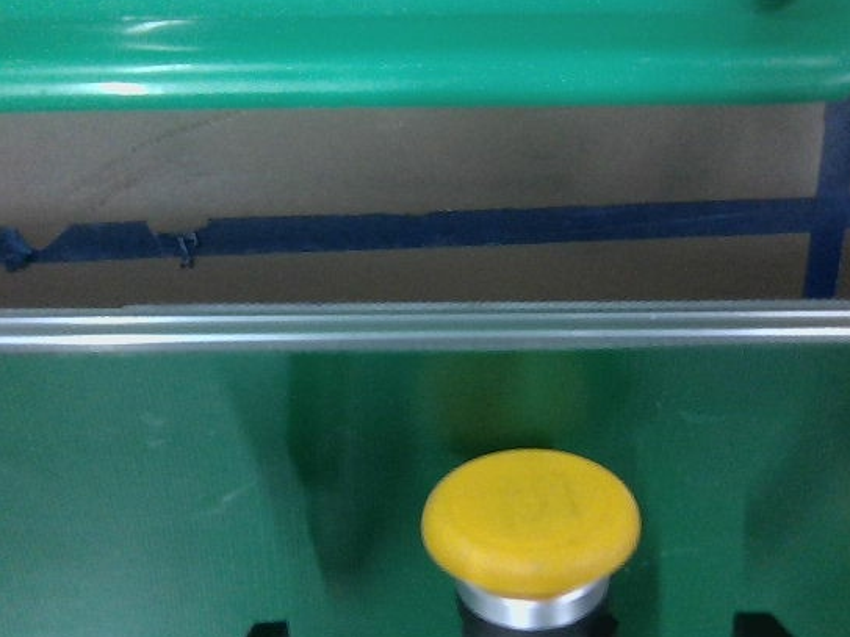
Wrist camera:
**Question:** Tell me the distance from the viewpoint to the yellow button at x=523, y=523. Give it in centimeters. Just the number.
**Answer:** 14.0

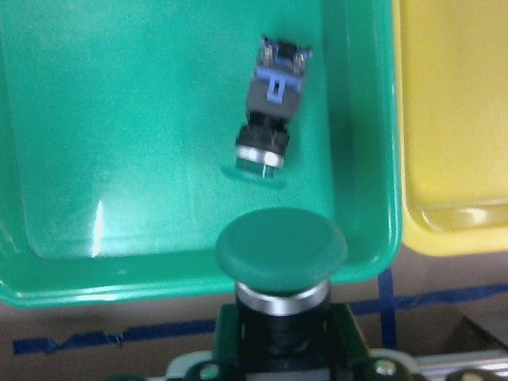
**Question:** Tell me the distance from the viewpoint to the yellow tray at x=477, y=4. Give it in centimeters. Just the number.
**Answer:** 29.7

